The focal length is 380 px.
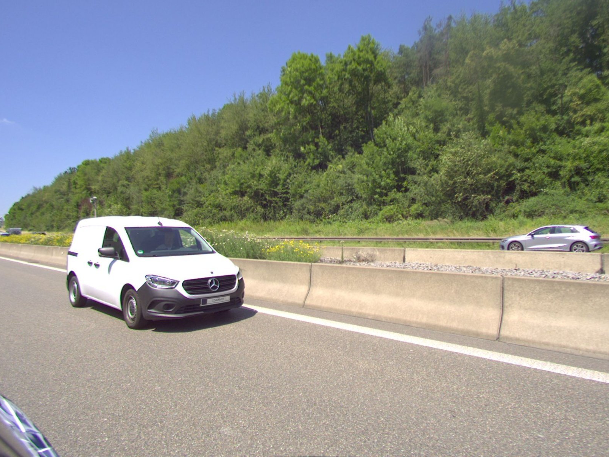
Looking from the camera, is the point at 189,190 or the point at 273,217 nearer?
the point at 273,217

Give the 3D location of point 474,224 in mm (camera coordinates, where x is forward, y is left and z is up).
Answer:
(29804, -13502, 350)

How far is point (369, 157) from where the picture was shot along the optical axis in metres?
38.6

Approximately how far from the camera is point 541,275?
5790 mm

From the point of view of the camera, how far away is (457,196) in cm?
3063

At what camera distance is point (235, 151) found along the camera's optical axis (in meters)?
69.7

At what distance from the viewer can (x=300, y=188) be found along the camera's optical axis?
46.2 m

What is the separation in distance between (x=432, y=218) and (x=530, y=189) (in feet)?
25.8

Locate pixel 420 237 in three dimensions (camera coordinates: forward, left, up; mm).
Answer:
(28740, -8850, -650)

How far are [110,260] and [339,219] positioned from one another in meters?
33.4

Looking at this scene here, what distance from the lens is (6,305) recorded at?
8.16m

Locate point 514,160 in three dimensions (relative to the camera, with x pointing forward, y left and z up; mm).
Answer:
(30390, -17090, 5336)

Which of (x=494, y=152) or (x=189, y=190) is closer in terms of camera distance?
(x=494, y=152)

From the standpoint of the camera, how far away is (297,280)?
7.63m

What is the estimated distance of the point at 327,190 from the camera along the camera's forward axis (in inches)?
1567

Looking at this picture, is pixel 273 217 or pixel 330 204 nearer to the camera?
pixel 330 204

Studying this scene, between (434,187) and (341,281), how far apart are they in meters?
26.9

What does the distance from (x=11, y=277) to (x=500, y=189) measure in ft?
105

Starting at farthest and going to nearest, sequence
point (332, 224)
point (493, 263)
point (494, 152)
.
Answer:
1. point (332, 224)
2. point (494, 152)
3. point (493, 263)

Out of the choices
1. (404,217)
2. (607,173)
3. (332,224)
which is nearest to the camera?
(607,173)

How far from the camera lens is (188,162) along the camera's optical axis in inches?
3094

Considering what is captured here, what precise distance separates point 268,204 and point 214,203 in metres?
9.86

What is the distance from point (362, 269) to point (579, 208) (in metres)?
25.8
